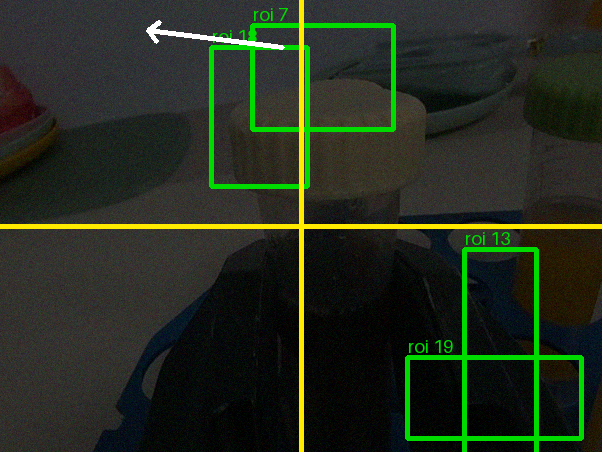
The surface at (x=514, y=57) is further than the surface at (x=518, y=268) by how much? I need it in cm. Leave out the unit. 22.0
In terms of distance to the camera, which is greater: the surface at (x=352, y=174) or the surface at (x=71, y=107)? surface at (x=71, y=107)
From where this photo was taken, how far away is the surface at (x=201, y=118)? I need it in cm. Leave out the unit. 49.4
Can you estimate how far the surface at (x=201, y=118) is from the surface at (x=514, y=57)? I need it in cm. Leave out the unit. 29.8
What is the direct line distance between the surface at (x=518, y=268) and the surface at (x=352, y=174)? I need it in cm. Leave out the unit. 10.5
